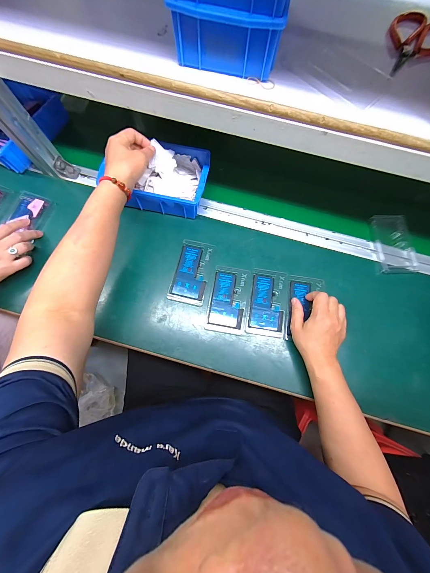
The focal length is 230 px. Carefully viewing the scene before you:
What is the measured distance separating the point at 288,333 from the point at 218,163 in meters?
0.522

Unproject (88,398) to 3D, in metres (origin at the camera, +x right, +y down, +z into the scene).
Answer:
(-0.501, 0.444, 0.939)

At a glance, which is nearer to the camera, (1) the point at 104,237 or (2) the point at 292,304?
(1) the point at 104,237

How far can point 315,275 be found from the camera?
0.472 meters

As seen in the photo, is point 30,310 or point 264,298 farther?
point 264,298

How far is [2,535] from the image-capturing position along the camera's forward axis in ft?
0.488

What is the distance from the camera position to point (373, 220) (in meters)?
0.500

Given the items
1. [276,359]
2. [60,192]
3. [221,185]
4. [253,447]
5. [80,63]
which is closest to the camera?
[253,447]

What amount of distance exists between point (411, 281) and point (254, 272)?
32.5 cm

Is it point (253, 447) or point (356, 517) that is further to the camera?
point (253, 447)

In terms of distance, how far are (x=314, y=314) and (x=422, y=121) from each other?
0.292 metres

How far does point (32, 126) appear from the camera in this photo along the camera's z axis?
1.379 feet

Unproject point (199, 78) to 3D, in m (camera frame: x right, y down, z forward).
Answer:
(-0.030, -0.424, 0.469)

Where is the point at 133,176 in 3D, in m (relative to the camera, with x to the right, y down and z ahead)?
(-0.129, -0.175, 0.369)

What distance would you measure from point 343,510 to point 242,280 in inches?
12.96

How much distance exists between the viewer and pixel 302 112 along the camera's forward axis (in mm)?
290

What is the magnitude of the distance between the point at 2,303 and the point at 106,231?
277 millimetres

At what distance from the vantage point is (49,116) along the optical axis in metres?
0.503

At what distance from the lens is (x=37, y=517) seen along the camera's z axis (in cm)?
16.2

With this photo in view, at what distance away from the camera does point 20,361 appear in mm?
250

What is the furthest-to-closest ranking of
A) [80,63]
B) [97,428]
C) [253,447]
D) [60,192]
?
1. [60,192]
2. [80,63]
3. [253,447]
4. [97,428]

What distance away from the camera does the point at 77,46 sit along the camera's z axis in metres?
0.418

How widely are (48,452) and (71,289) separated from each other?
19.6cm
